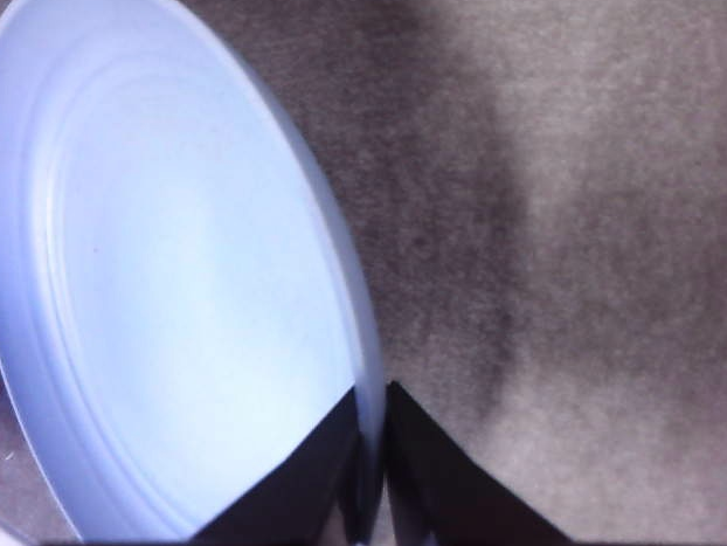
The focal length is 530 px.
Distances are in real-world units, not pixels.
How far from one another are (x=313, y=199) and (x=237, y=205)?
0.055m

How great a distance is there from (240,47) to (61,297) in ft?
0.409

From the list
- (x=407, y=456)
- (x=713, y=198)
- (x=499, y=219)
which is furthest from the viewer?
(x=499, y=219)

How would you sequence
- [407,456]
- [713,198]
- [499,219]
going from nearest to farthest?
[407,456]
[713,198]
[499,219]

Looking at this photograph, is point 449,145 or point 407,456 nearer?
point 407,456

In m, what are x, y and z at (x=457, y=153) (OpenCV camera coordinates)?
(0.024, -0.031, 0.136)

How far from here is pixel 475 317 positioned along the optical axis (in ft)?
0.453

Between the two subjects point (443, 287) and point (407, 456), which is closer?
point (407, 456)

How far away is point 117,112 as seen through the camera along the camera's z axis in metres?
0.161

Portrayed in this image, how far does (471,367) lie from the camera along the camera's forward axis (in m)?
0.140

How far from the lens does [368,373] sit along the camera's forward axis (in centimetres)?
9.8

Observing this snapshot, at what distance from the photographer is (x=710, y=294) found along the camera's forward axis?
111 mm

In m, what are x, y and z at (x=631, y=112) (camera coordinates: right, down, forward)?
(0.059, -0.035, 0.115)

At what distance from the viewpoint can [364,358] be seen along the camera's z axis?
0.322ft

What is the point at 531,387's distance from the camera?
13.3cm

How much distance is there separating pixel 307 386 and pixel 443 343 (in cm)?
3.9

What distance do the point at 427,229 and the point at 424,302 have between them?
0.065 ft

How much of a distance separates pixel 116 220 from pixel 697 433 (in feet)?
0.590

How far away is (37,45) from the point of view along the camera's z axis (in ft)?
0.518

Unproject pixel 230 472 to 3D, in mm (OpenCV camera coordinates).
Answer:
(-42, 64, 170)

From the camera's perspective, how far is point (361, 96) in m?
0.148

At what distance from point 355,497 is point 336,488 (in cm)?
1.6

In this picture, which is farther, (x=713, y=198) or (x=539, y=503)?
(x=539, y=503)
